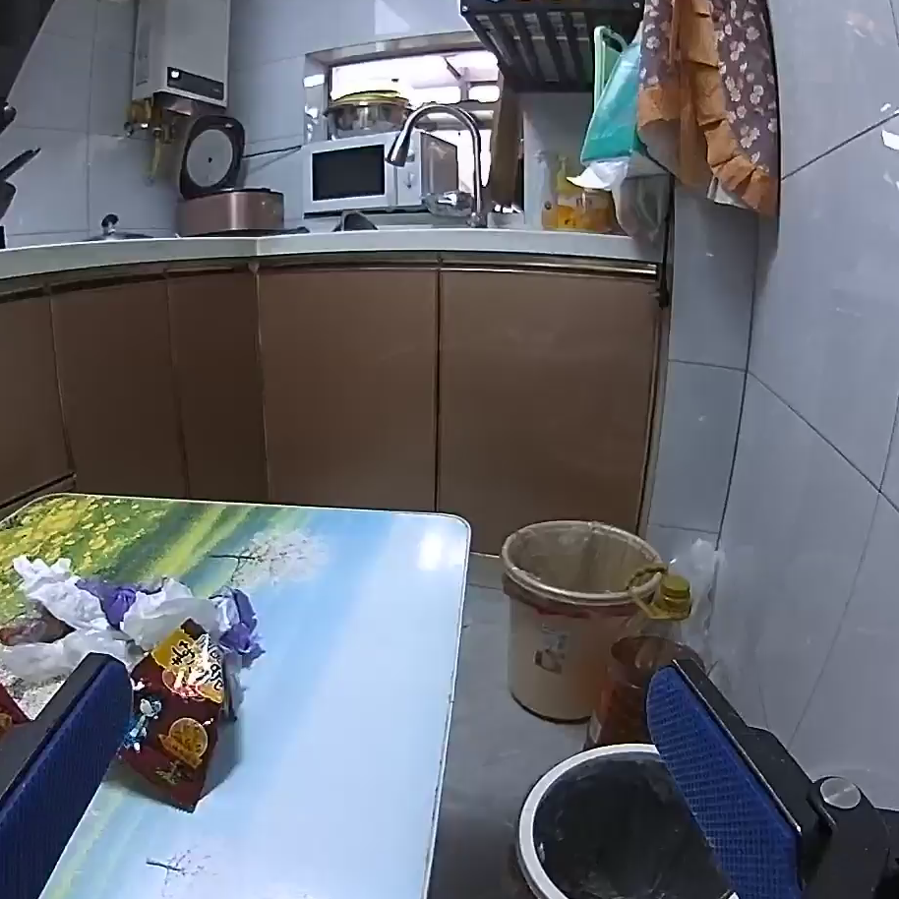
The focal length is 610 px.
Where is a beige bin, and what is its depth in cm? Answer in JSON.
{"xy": [580, 616], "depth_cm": 86.2}
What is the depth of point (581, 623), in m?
0.866
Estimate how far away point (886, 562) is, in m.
0.332
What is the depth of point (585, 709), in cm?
94.1
